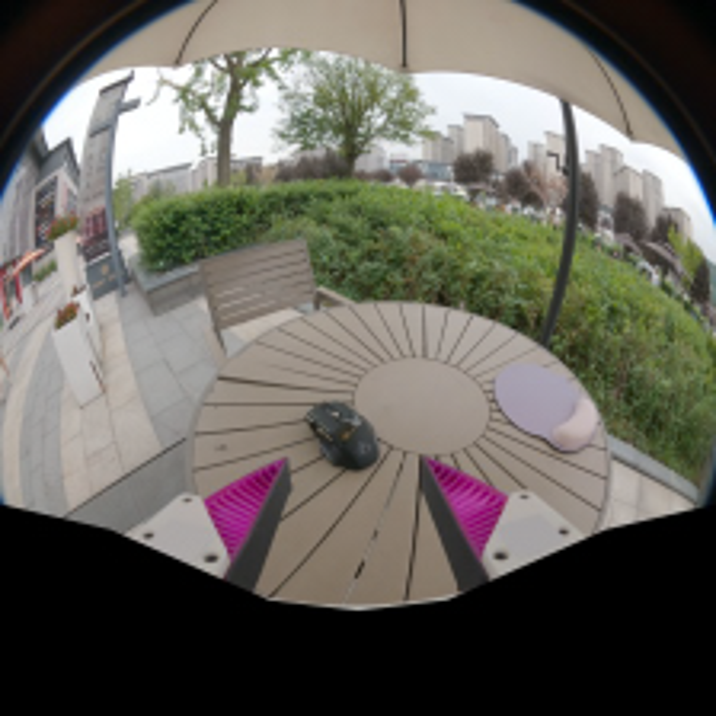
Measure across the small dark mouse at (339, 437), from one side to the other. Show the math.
Real size: about 7.6 cm
Edges: (319, 446), (369, 424)
Size in pixels = sqrt((369 - 319)^2 + (446 - 424)^2) = 55 px
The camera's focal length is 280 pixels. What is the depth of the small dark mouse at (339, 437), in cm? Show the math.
Depth = focal length * real size / size in pixels = 280 * 7.6 / 55 = 38.7 cm
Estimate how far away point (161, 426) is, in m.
1.320
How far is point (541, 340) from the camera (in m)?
0.989
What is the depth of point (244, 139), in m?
3.675
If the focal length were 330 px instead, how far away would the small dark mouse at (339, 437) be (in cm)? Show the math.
Depth = focal length * real size / size in pixels = 330 * 7.6 / 55 = 45.6 cm
